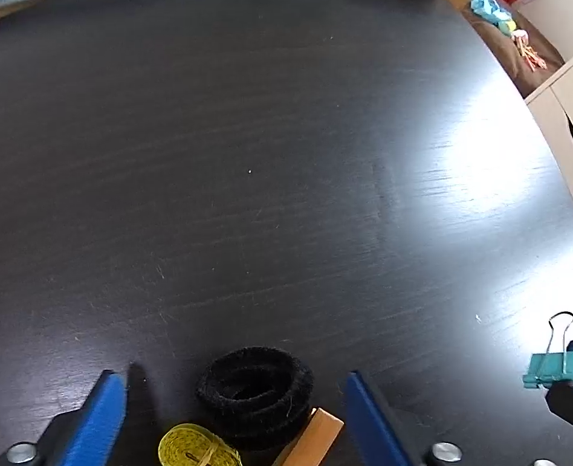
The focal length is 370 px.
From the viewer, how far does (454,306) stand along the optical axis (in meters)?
0.163

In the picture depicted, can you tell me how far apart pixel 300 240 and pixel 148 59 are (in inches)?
4.78

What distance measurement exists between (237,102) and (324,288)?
9.6 cm

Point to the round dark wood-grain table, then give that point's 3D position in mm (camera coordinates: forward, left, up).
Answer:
(169, 176), at (148, 48, 24)

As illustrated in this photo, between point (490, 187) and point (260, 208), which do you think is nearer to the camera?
point (260, 208)

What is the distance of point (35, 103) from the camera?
0.478ft

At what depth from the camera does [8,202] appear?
126mm

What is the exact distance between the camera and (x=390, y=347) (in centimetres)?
14.7

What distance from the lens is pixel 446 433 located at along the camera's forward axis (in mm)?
140

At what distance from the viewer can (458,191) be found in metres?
0.188

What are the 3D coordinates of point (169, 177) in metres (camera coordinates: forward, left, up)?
(0.148, 0.048, 0.024)

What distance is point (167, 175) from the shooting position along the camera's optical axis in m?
0.148

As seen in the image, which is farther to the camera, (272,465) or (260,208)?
(260,208)

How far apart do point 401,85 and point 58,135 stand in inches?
7.41

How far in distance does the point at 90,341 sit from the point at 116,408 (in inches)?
1.40

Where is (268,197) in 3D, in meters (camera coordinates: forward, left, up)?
(0.156, 0.008, 0.015)

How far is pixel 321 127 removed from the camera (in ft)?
0.582

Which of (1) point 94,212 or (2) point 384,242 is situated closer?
(1) point 94,212
